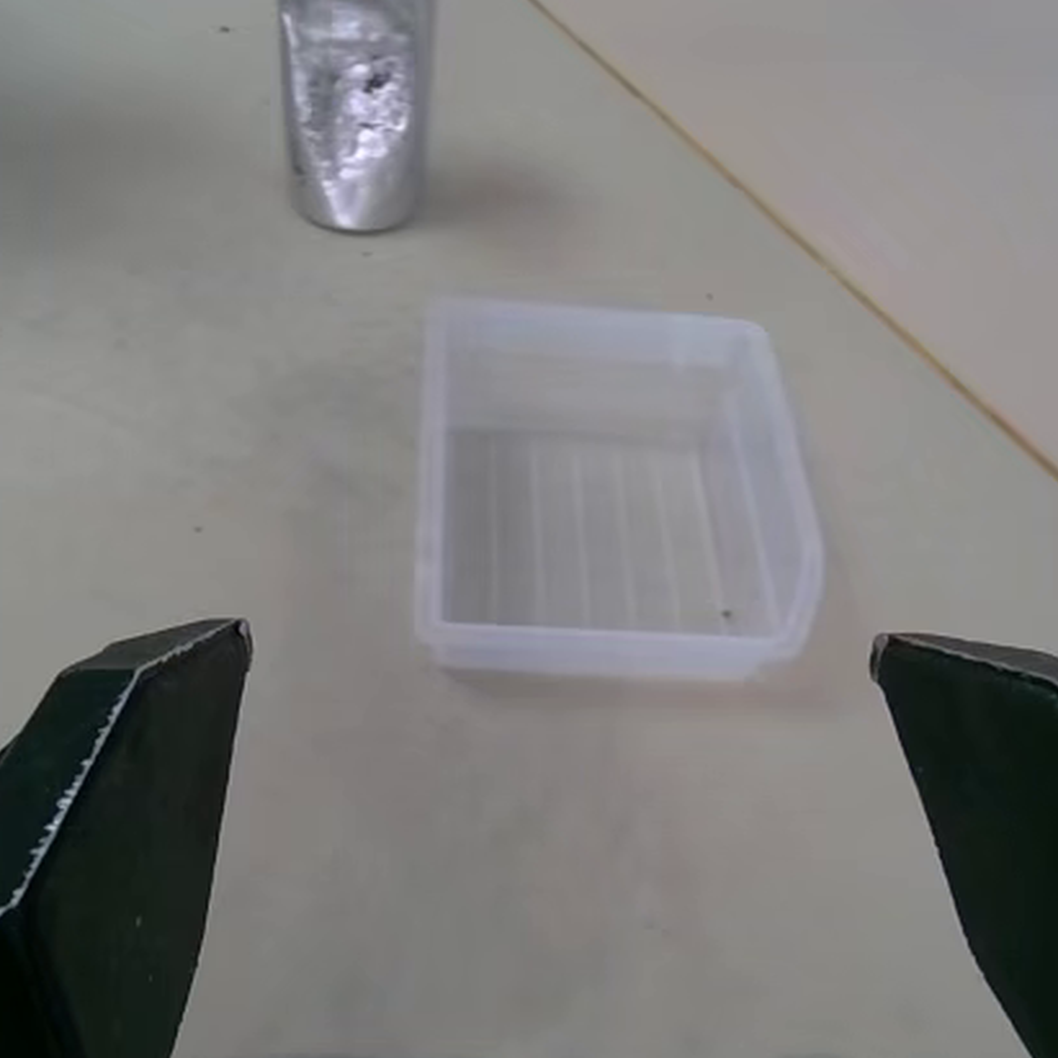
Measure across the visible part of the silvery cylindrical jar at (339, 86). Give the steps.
True span ≈ 4.8 cm
Opposite edges: (284, 86), (428, 86)
Span in the image = 428 - 284 = 144 px
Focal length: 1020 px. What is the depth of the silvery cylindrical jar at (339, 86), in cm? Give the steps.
Distance = focal length × true span / span in the image = 1020 × 4.8 / 144 = 34.0 cm
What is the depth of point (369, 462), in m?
0.30
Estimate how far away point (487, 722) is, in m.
0.25
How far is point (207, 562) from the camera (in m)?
0.27
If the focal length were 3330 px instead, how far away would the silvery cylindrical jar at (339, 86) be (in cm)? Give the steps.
Distance = focal length × true span / span in the image = 3330 × 4.8 / 144 = 111.0 cm
